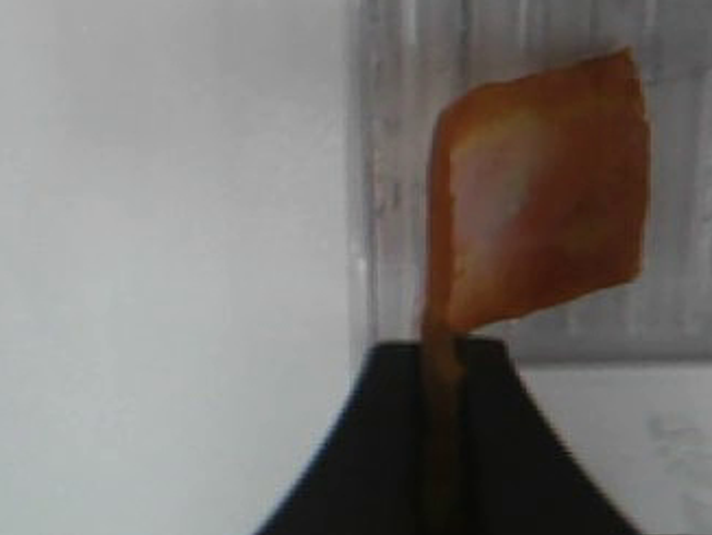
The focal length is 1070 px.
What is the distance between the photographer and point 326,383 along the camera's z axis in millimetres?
212

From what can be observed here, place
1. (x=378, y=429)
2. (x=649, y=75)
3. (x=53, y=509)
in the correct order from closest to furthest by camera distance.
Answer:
(x=378, y=429) → (x=649, y=75) → (x=53, y=509)

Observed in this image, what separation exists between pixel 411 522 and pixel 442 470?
23mm

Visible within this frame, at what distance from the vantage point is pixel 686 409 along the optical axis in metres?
0.212

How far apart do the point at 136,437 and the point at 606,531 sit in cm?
15.1

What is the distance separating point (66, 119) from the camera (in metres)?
0.192

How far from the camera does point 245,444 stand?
8.61 inches

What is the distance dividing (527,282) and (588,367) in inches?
1.05

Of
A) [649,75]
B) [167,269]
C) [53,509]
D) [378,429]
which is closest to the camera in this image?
[378,429]

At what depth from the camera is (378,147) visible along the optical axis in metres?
0.191

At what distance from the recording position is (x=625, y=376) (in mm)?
209

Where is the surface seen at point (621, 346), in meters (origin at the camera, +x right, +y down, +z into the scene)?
(0.051, 0.015, 0.206)

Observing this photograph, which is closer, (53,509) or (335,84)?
(335,84)

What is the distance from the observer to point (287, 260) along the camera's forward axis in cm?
20.2

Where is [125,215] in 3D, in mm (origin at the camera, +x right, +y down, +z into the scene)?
(-42, -10, 199)

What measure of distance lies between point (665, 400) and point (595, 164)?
5.4 cm

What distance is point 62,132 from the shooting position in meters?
0.193

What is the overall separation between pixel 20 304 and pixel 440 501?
12.2 centimetres

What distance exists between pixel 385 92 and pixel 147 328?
6.5cm

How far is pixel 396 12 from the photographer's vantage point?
18.0 centimetres

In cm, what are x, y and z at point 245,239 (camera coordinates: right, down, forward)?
(-2.0, -0.5, 20.0)

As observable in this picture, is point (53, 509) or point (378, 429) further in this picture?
point (53, 509)
